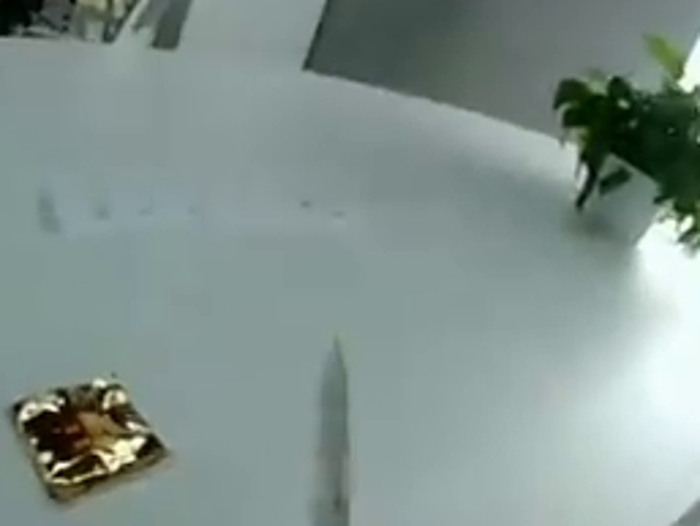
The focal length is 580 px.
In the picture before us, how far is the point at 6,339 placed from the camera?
28.0 centimetres

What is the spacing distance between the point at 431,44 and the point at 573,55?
2.839ft

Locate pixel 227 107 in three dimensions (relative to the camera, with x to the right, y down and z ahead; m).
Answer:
(-0.164, -0.213, 0.753)

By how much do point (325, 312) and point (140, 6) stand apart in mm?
1457

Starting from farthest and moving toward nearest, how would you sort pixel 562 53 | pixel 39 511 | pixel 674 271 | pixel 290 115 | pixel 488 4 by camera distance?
pixel 488 4 > pixel 562 53 > pixel 674 271 > pixel 290 115 > pixel 39 511

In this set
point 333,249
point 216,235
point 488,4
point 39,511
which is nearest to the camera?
point 39,511

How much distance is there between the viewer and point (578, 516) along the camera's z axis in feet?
1.059

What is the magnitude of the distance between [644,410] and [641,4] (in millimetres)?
2433

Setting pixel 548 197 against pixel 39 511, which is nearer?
pixel 39 511

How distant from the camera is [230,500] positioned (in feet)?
0.825

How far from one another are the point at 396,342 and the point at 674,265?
81.3 cm

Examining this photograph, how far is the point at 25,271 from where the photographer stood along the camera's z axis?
13.14 inches

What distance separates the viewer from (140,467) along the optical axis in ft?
0.810

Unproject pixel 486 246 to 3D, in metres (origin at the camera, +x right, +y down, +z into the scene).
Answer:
(0.156, -0.020, 0.651)

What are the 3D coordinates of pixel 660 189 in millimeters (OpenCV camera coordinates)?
(502, -129, 834)

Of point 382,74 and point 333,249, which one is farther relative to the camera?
point 382,74

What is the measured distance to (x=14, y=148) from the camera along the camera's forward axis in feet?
1.523

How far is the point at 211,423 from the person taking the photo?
28.9cm

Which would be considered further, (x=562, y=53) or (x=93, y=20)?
(x=93, y=20)

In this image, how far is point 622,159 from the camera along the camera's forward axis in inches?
34.14

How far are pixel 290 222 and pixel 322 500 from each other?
0.968ft

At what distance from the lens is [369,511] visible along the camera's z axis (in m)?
0.276

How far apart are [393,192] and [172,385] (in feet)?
1.446
